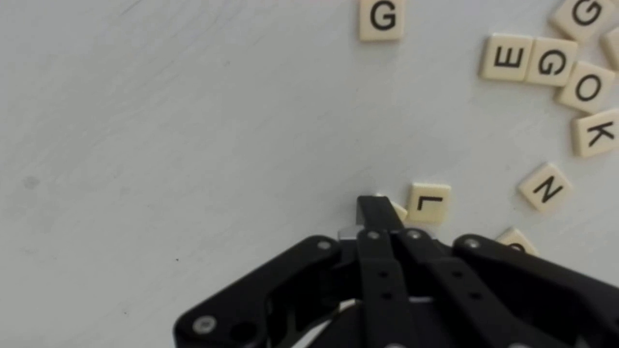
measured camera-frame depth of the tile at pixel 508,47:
151 millimetres
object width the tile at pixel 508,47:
20 millimetres
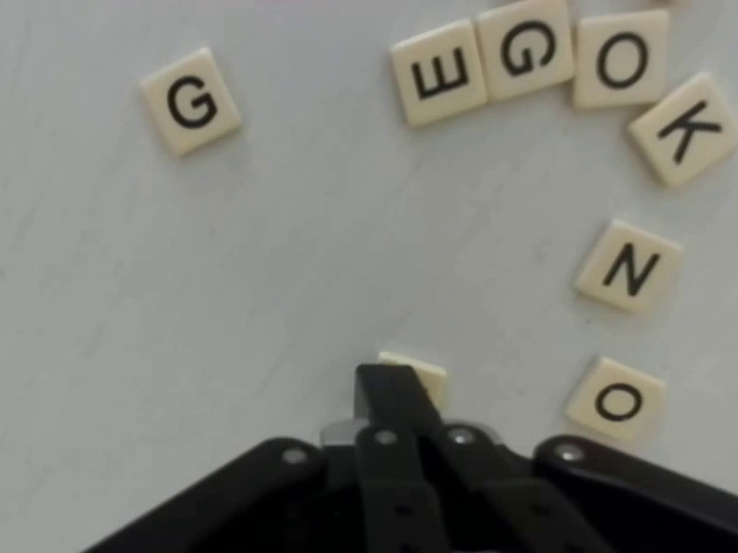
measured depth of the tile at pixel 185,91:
153 millimetres
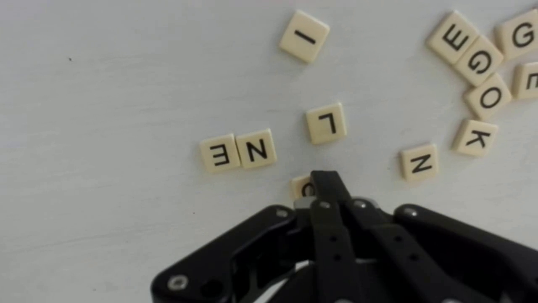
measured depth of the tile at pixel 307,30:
145 millimetres
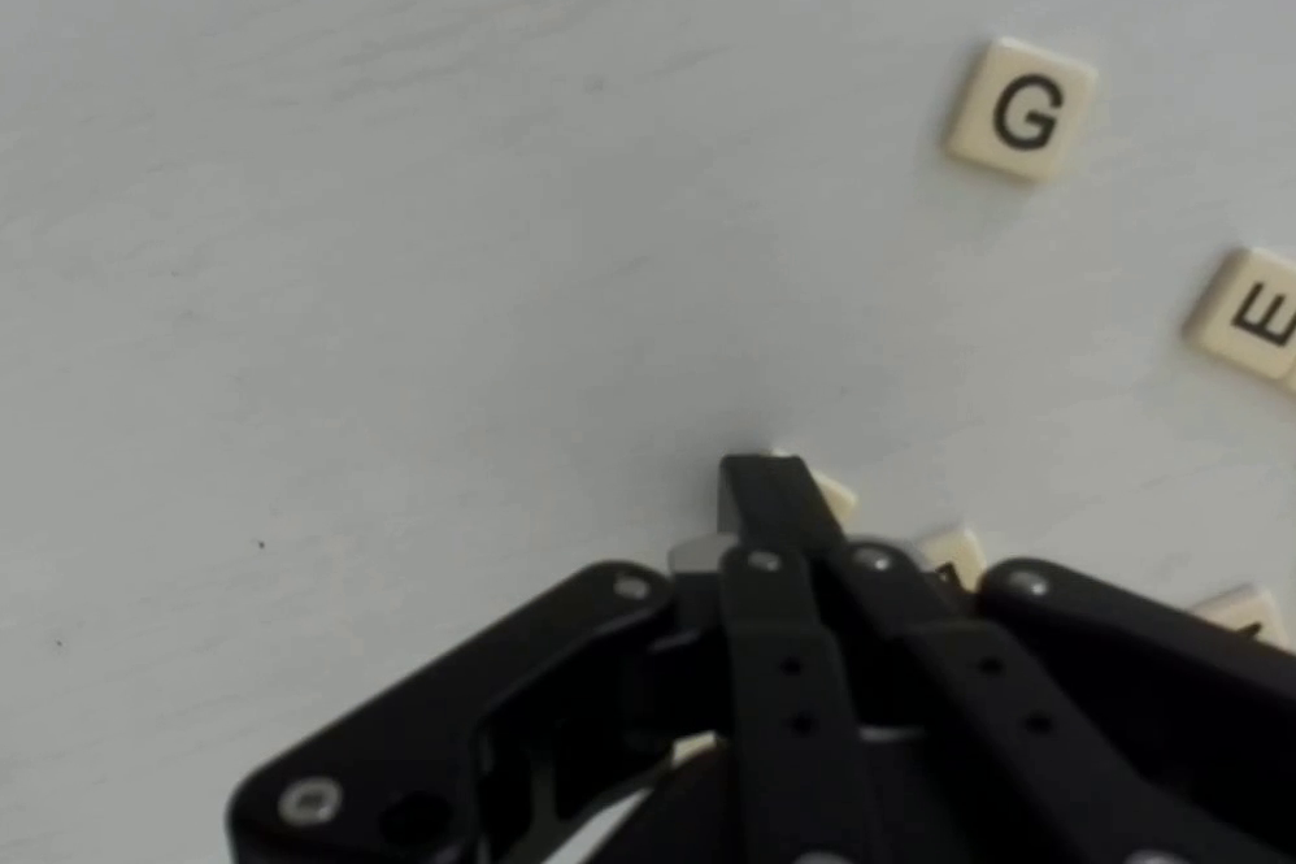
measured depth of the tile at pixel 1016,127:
154 millimetres
